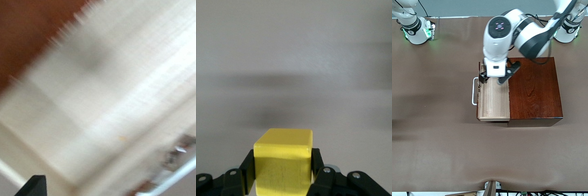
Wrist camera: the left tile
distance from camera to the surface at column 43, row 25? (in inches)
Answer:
8.0 in
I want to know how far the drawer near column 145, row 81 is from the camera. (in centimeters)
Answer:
31.5 cm
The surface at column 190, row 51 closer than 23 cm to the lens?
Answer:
No
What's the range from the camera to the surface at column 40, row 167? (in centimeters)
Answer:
35.0 cm
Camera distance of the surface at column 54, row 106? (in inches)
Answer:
13.3 in
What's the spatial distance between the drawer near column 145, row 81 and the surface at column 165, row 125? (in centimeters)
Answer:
5.9 cm
